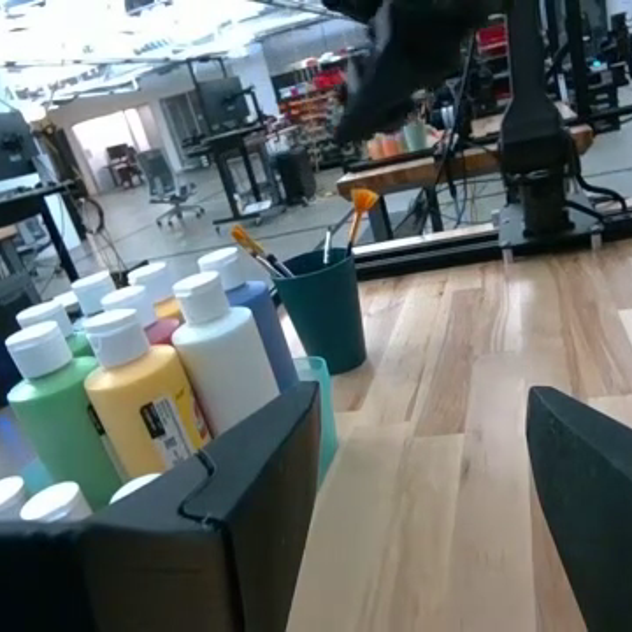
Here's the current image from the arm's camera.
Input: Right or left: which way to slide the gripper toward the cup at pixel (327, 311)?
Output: For the cup at pixel (327, 311), it's left.
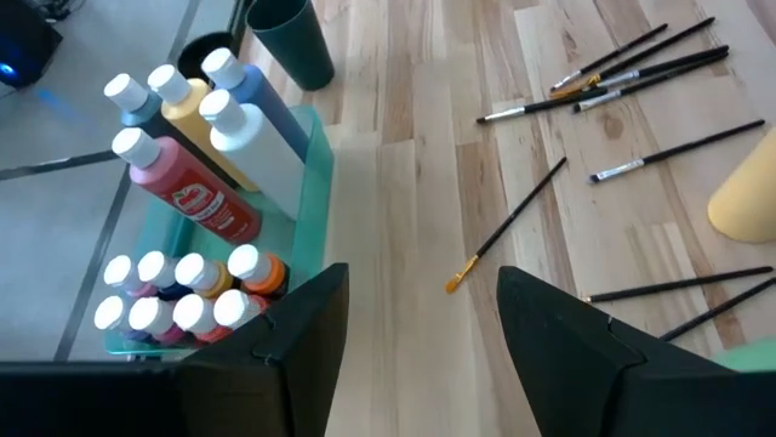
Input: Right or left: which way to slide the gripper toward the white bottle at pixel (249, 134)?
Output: For the white bottle at pixel (249, 134), it's left.
